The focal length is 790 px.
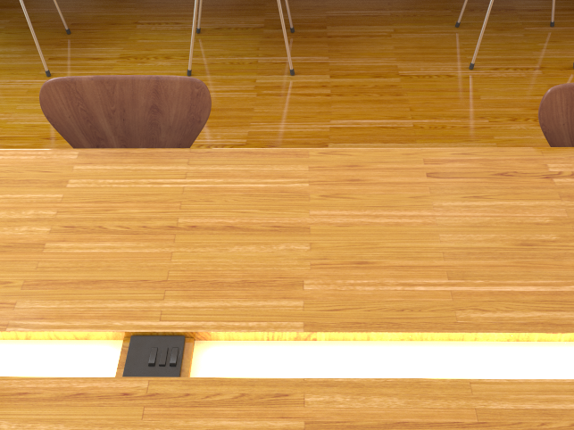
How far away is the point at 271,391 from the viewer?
1.22m

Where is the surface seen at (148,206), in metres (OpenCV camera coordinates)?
(-0.27, -0.02, 1.56)

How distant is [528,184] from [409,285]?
39 centimetres

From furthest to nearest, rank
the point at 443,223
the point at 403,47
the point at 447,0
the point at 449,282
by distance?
the point at 447,0 → the point at 403,47 → the point at 443,223 → the point at 449,282

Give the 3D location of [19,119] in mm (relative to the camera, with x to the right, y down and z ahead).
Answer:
(-987, -354, 2896)

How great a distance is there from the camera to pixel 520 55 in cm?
321

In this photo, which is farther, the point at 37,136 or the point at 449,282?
the point at 37,136

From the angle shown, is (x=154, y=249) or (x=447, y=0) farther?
(x=447, y=0)

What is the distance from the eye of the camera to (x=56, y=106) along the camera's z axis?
1.80m

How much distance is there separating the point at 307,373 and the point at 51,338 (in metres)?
0.43

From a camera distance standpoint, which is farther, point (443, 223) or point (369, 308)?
point (443, 223)

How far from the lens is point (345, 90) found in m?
3.02

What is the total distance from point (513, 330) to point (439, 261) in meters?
0.19

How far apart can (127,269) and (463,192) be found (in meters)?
0.67

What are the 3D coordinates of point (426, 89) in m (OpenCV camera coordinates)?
(0.53, -0.48, 3.02)

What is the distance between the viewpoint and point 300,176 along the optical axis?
5.34 ft

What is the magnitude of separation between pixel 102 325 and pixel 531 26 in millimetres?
2683

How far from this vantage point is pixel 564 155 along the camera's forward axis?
5.48 feet

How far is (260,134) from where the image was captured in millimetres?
2804

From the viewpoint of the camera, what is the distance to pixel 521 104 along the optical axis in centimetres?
293

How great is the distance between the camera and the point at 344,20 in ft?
11.4

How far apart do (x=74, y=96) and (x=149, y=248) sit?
0.51 m

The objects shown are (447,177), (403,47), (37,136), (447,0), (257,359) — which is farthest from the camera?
(447,0)
